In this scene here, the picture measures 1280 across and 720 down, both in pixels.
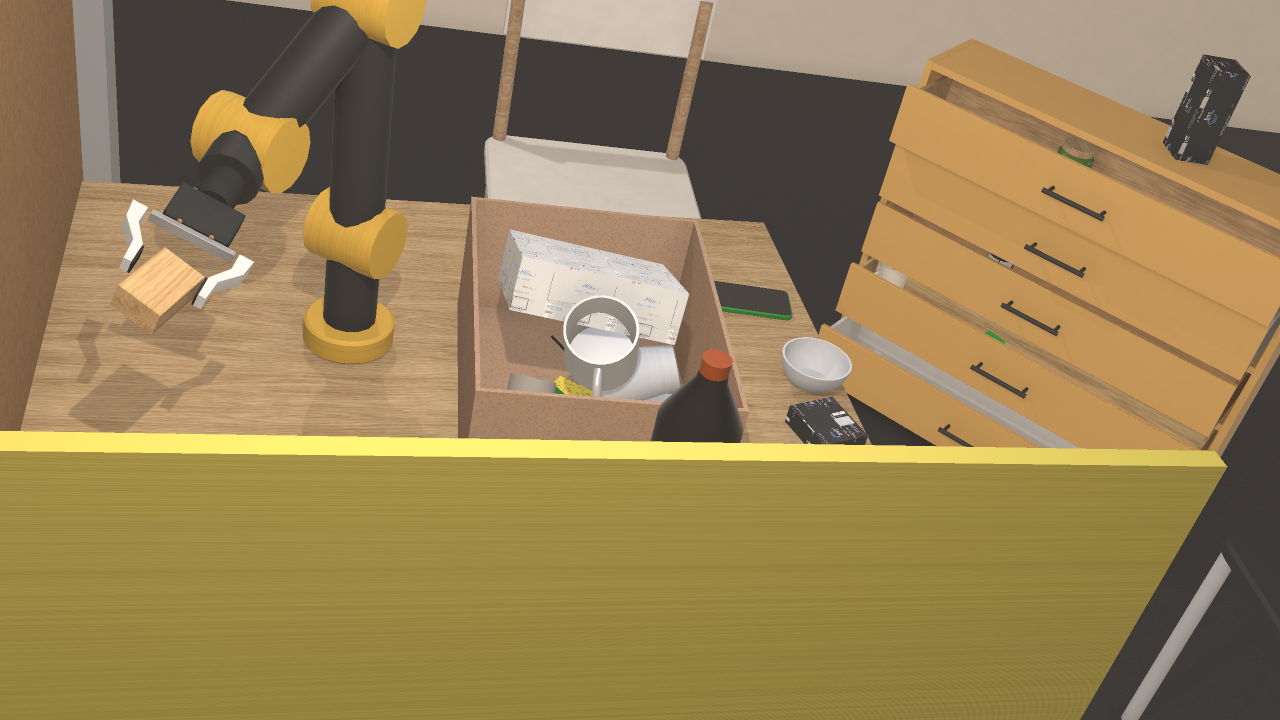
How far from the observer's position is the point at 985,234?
2.889m

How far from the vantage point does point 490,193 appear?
2722mm

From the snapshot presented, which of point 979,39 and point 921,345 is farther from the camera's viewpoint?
point 979,39

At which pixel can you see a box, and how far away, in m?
[587,274], 1.587 m

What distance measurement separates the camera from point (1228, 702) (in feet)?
8.580

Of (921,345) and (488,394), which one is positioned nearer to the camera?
(488,394)

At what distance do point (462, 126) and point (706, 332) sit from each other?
7.779 ft

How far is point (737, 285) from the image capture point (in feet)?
6.586

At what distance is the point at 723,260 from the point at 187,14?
8.900 feet

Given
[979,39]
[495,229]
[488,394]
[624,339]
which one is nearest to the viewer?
[488,394]

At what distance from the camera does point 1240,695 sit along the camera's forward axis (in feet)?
8.650

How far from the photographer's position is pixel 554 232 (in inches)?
70.57

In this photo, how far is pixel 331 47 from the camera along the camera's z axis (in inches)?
56.88

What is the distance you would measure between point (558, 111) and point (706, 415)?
2.892m

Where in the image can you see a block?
(157,290)

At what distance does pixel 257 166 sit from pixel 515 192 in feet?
4.333

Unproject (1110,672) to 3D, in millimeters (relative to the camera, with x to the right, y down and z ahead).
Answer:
(904, 600, 2621)

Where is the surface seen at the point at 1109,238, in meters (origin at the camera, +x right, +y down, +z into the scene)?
(0.921, -0.238, 2.677)

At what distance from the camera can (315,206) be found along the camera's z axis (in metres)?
1.621
